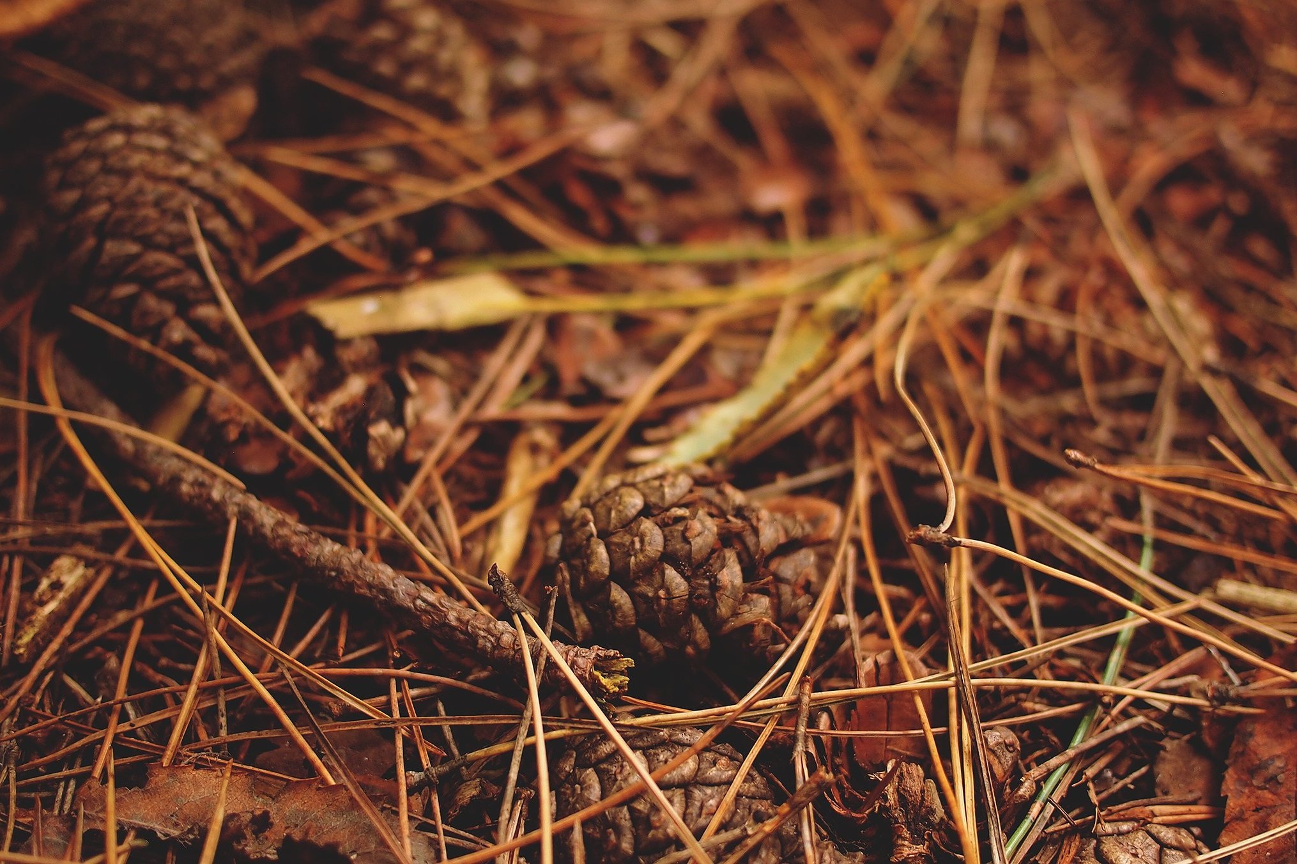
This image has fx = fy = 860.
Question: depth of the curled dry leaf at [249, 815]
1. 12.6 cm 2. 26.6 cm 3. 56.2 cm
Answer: 1

